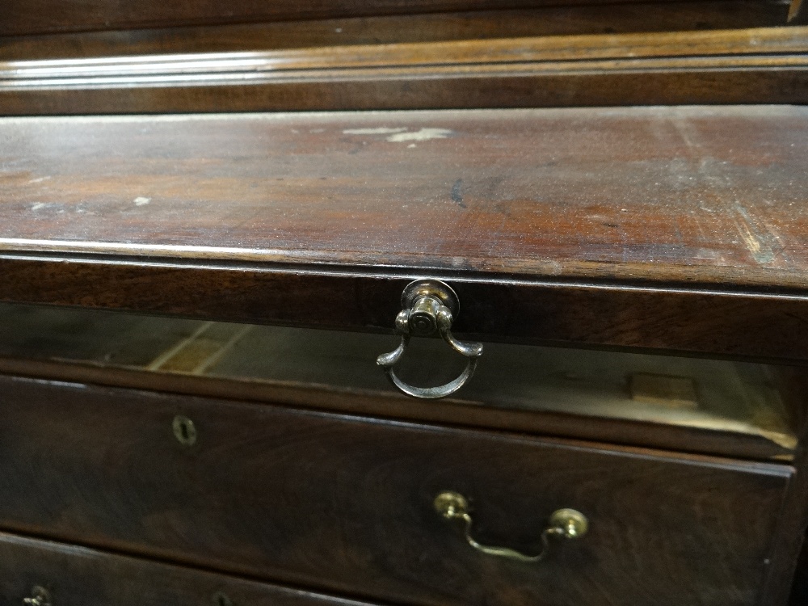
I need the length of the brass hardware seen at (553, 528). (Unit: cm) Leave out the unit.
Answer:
11.0
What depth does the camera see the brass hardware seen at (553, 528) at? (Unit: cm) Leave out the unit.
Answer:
59.5
